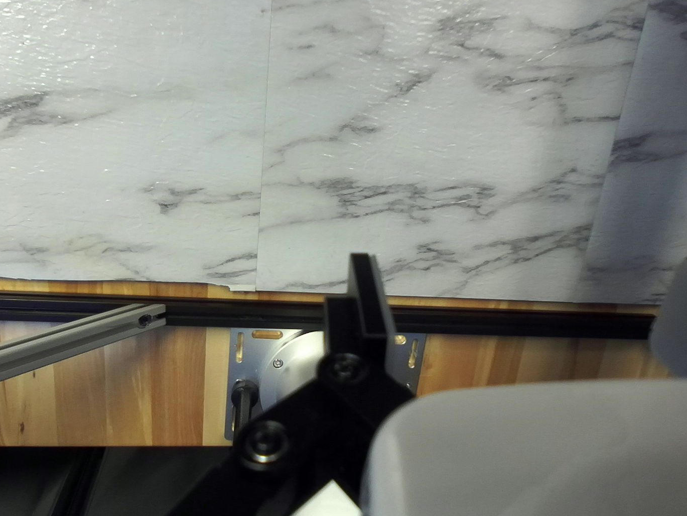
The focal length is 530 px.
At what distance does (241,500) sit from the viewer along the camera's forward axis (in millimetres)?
85

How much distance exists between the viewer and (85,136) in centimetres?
40.9

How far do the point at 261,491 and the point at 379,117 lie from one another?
15.56 inches

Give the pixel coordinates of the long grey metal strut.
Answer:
(3, 362)

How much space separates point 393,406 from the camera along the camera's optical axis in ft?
0.299

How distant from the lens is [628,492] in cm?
6.4

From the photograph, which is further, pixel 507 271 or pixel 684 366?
pixel 507 271

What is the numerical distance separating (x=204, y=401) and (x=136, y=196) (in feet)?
0.686

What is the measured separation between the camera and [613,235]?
0.525 meters

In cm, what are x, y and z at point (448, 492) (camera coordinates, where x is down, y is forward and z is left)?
(2.8, 6.5, -1.3)

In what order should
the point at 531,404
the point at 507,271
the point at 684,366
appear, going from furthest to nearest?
the point at 507,271
the point at 684,366
the point at 531,404

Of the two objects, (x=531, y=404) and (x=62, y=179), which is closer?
(x=531, y=404)

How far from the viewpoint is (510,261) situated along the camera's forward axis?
51.4cm

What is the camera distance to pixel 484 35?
442 millimetres

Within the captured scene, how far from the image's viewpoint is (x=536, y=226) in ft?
1.665

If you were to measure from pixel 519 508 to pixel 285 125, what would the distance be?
0.403 m

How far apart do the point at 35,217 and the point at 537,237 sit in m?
0.445

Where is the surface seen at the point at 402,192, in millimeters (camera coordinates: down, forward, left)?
(-57, 472, -51)
